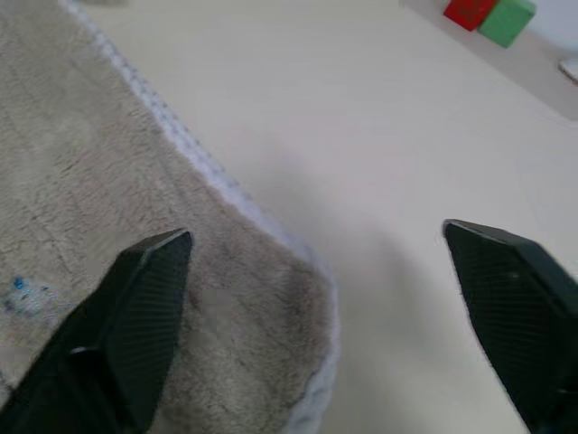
[request] Check whether the distance from the camera to pixel (x=261, y=247) is below 8cm. Return a boolean.
[reply] false
[request] Depth of pixel (x=153, y=217) from the viewer?
[reply] 12.4cm
[request] If you measured straight from pixel (x=261, y=247) to pixel (x=141, y=279) with a ruler, what would you get?
[reply] 6.2cm
[request] For this image, determine the depth of pixel (x=268, y=366).
[reply] 10.4cm
[request] Distance of pixel (x=268, y=366) relative to pixel (x=46, y=296)?
[reply] 7.0cm
